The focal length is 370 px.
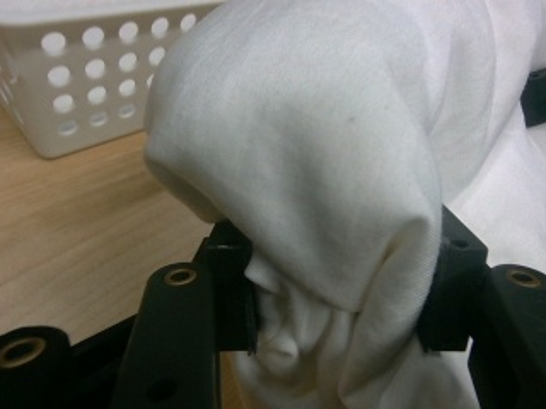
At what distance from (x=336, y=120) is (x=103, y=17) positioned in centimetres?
12.3

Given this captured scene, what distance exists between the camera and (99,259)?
0.573 feet

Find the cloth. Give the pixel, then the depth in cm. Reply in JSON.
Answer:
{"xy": [309, 161], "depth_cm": 7.2}

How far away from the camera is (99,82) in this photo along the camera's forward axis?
173mm

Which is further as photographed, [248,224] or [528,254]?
[528,254]

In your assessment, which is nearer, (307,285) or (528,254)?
(307,285)

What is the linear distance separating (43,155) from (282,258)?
164 mm

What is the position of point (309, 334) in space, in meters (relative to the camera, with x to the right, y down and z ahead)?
(0.009, 0.030, 0.085)

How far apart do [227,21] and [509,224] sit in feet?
0.323

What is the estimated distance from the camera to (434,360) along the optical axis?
0.076 metres

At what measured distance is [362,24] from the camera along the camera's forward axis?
7.8 cm

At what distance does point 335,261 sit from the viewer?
7.6 cm

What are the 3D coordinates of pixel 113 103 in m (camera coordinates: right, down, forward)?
(-0.079, -0.050, 0.188)

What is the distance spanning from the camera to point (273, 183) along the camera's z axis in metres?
0.077

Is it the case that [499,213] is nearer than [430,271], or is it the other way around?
[430,271]

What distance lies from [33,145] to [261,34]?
15.7 cm

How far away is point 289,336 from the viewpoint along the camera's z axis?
0.087 metres

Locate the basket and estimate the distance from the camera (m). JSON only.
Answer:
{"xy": [62, 77], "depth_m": 0.158}

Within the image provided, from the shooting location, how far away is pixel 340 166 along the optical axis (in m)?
0.070
